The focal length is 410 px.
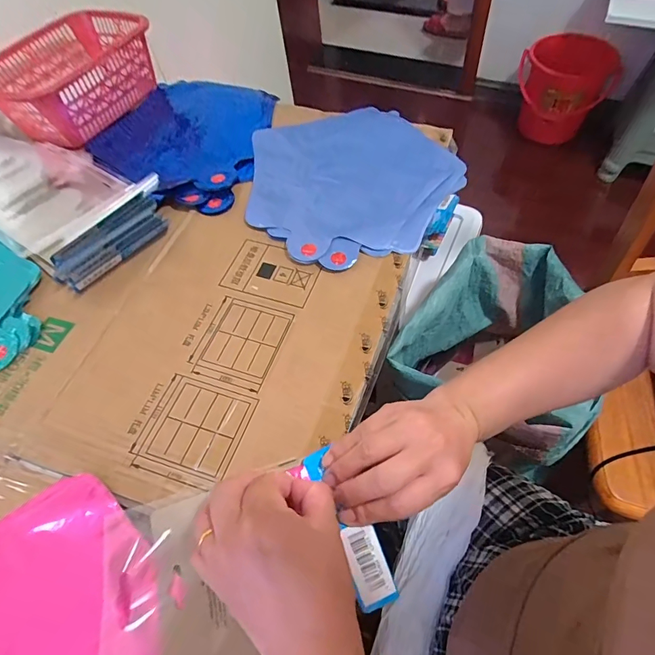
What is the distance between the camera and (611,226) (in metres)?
1.614

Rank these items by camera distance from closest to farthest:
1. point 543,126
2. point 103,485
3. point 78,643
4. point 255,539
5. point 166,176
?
point 255,539 < point 78,643 < point 103,485 < point 166,176 < point 543,126

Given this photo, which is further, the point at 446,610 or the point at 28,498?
the point at 446,610

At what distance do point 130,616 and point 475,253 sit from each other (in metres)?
0.710

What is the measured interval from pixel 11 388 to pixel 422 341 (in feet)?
1.915

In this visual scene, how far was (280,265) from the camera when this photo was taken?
0.423m

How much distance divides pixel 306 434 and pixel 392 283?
6.71 inches

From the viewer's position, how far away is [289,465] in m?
0.312

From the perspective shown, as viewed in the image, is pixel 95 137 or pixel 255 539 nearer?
pixel 255 539

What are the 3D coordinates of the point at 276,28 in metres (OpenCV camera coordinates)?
(-0.124, -0.759, 1.127)

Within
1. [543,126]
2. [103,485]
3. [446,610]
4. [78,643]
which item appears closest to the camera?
[78,643]

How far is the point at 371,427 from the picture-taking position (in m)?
0.285

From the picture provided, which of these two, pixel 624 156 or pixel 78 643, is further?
pixel 624 156

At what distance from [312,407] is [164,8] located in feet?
3.755

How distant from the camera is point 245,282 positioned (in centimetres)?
41.6

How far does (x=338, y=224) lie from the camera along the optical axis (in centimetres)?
43.8

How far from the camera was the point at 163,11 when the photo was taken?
1064 mm

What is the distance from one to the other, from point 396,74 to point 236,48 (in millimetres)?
1356

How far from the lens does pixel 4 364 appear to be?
39.2 centimetres

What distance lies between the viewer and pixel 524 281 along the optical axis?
0.791 m

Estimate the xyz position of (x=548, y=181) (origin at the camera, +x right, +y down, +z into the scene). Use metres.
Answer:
(0.971, -0.629, 1.763)

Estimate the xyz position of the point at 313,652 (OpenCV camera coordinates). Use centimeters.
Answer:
(-0.7, 16.6, 19.4)

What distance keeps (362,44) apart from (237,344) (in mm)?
2431
